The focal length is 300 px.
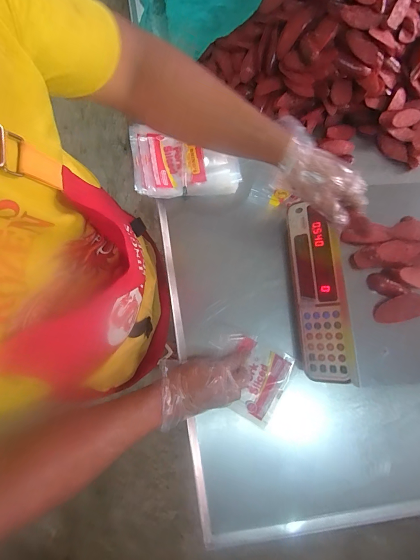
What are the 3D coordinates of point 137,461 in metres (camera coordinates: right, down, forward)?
(-0.309, 0.773, 1.316)

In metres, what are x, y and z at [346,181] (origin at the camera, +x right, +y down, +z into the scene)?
(0.214, -0.154, 0.454)

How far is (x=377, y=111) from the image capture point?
0.642 m

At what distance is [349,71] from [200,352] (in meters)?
0.645

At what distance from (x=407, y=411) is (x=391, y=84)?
2.281 feet

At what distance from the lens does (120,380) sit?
0.623 m

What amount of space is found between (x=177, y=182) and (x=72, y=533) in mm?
1647

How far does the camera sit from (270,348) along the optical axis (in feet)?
2.018

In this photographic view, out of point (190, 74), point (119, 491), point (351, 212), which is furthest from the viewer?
point (119, 491)

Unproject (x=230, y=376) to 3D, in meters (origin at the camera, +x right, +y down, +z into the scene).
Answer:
(0.037, 0.173, 0.543)

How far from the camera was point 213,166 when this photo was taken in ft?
2.063

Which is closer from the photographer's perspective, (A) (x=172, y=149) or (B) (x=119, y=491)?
(A) (x=172, y=149)

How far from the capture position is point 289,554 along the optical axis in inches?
57.75

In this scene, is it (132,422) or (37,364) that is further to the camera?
(132,422)

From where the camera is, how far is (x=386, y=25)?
1.678ft

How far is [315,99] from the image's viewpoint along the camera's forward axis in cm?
62.8

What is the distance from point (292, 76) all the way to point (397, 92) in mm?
234

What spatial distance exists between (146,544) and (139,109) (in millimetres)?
1621

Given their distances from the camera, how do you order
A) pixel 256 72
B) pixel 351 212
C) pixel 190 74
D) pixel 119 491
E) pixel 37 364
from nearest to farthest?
pixel 37 364
pixel 190 74
pixel 351 212
pixel 256 72
pixel 119 491

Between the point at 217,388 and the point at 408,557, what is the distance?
5.150ft

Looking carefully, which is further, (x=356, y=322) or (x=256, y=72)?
(x=256, y=72)

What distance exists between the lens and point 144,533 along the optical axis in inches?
51.09

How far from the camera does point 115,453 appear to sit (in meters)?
0.452
